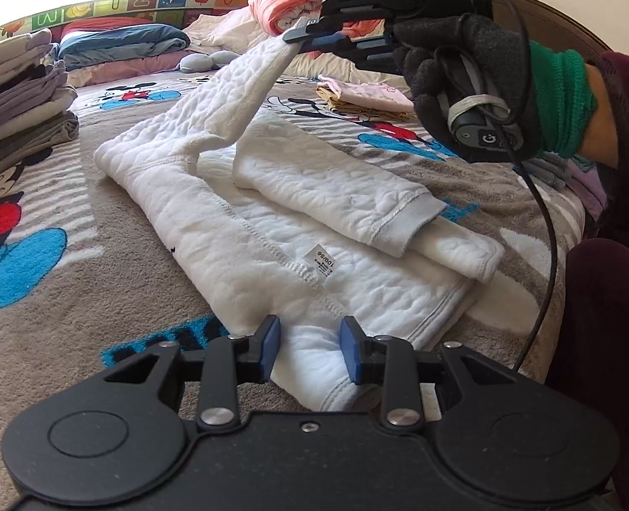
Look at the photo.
In this picture, how far from the camera is the spot at (88,91) in cm? Round it. Just the number.
69

I'm wondering how far the spot at (88,91) is from the spot at (495,299). I need it in cm. Round it. Just the number.
111

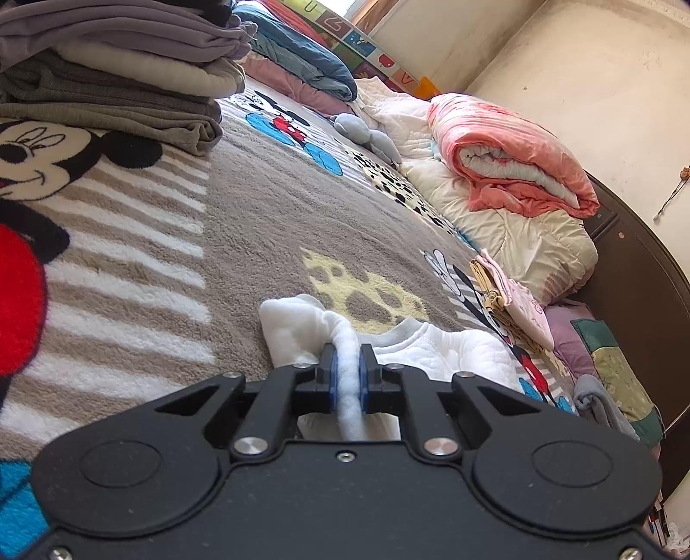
In this picture, how far from the camera is the spot at (107,236) in cm? Round it. Just the number.
13

I'm wondering how far the spot at (475,183) is from the spot at (433,442). I need it in cm. Round it. Just the number.
92

